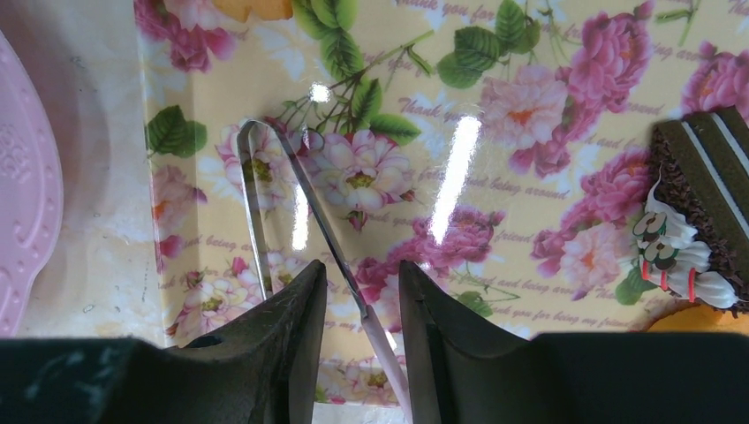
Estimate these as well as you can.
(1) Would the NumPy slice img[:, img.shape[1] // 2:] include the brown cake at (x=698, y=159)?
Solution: yes
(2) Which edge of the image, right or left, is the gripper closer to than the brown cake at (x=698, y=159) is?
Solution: left
